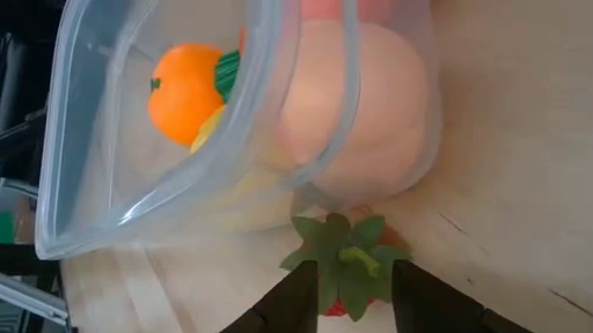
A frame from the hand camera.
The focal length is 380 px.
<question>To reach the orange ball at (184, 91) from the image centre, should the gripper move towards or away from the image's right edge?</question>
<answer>Away from.</answer>
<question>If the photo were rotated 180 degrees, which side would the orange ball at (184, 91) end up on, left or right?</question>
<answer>Right.</answer>
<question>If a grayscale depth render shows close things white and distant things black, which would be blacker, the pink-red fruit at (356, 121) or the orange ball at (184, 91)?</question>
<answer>The orange ball.</answer>
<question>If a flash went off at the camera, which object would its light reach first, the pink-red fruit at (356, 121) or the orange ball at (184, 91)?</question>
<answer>The pink-red fruit.</answer>
